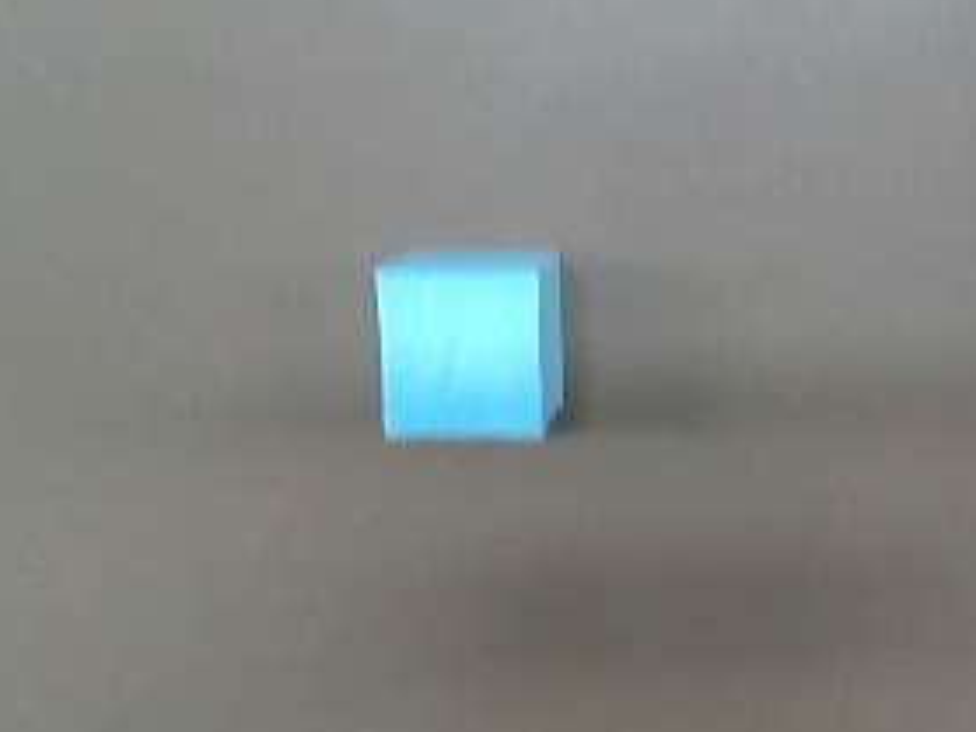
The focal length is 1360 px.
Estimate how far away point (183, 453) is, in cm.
55.6
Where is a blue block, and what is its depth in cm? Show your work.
Position in the image: (470, 320)
Opposite edges: (468, 253), (468, 439)
Apparent size = 439 − 253 = 186 px
Physical size ≈ 6.6 cm
Depth = focal length × physical size / apparent size = 1360 × 6.6 / 186 = 48.3 cm
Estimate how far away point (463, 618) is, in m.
0.567
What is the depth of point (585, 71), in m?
0.516
